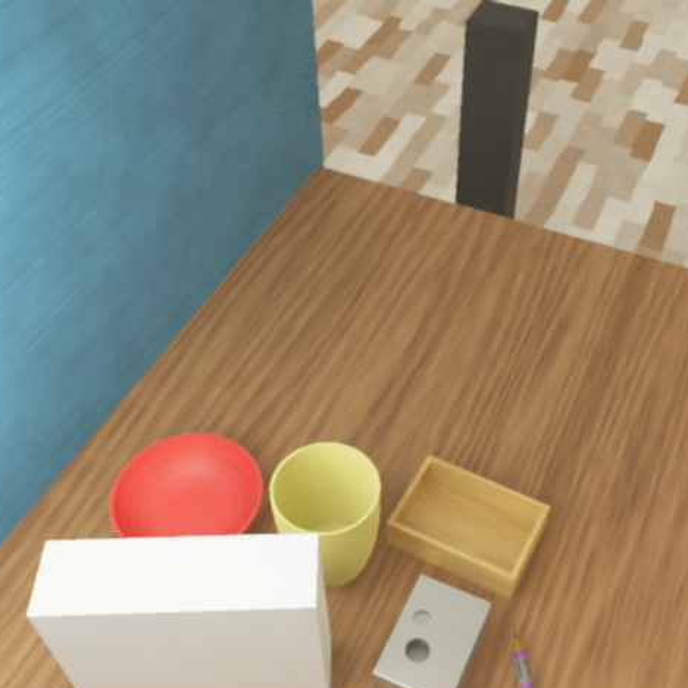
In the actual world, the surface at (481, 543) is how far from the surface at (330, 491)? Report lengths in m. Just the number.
0.128

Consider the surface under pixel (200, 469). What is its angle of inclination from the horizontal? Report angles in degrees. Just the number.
35

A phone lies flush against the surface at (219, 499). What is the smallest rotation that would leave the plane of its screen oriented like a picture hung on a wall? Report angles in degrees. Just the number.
89

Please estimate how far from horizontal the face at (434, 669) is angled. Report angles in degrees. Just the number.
0

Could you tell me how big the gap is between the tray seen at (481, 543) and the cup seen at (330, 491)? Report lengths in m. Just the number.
0.011

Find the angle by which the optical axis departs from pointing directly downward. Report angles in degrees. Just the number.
43

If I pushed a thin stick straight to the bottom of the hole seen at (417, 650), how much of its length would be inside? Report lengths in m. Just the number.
0.016

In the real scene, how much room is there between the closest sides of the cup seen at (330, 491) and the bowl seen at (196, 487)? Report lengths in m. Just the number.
0.027

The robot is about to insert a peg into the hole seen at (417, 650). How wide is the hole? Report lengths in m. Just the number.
0.018

